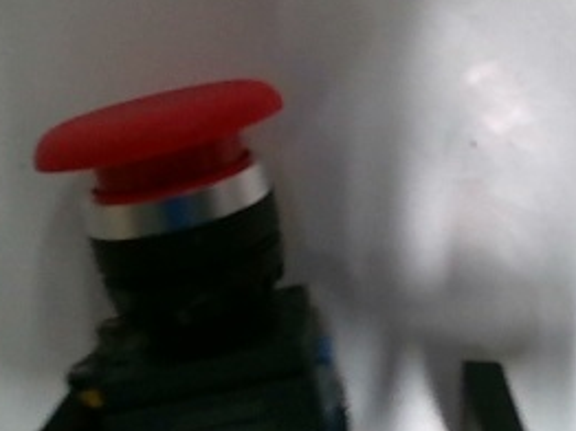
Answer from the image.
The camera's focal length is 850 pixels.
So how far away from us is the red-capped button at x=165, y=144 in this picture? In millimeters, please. Depth: 133 millimeters.
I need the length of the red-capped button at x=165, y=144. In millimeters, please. It's 34 millimeters long.
